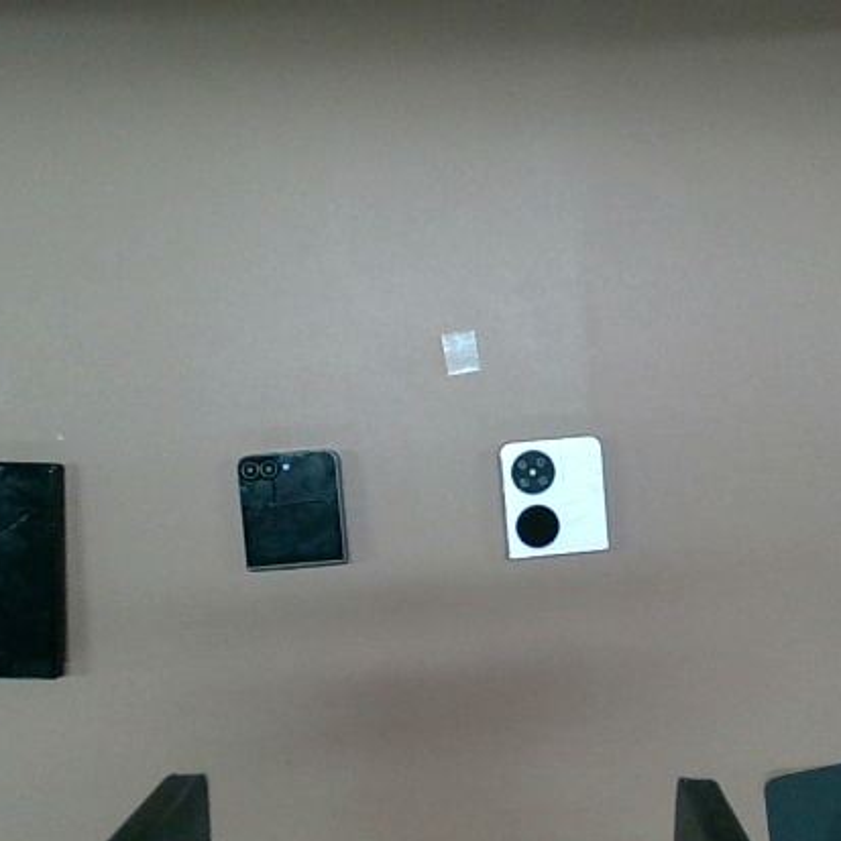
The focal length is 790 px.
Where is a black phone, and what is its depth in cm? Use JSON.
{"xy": [11, 565], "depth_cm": 56.1}
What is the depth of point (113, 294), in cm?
55.8
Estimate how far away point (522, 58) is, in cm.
56.0
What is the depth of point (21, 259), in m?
0.552
